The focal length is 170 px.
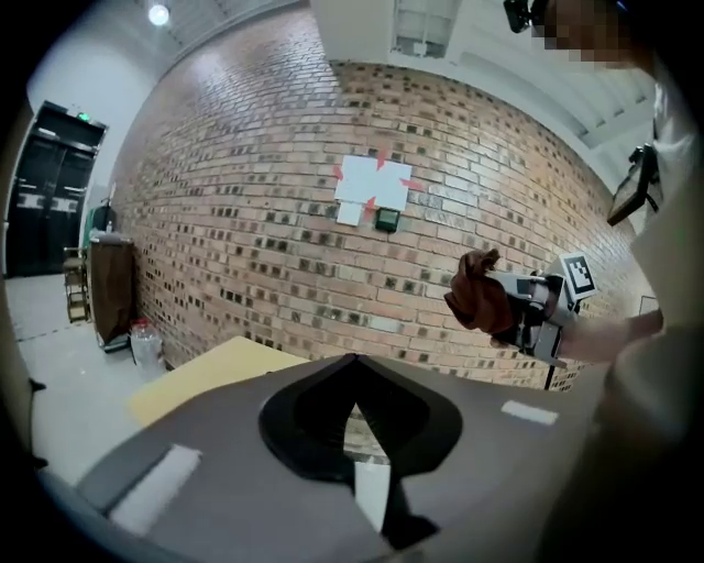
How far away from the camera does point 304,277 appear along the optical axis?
70.8 centimetres

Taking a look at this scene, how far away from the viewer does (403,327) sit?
0.679m

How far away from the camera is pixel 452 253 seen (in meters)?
0.639

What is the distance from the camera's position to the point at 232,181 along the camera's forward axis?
719mm

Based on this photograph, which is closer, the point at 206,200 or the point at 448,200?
the point at 448,200

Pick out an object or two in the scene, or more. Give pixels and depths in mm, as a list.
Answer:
- cloth [476, 294]: 185 mm

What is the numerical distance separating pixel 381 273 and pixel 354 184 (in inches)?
15.62

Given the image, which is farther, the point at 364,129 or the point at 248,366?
the point at 364,129

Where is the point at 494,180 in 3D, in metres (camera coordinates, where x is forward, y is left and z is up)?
(0.592, -0.672, 0.458)

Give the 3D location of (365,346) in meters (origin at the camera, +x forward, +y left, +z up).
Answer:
(0.701, -0.050, -0.315)

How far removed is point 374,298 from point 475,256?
50.4 cm

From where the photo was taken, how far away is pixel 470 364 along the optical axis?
25.88 inches

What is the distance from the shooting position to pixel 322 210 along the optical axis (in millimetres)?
679

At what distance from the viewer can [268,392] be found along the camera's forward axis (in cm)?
5.7

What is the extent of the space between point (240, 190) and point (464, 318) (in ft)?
3.423

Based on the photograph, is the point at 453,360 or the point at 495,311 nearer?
the point at 495,311

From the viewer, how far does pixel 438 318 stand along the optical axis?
0.662 metres

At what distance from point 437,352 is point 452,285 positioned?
606 mm
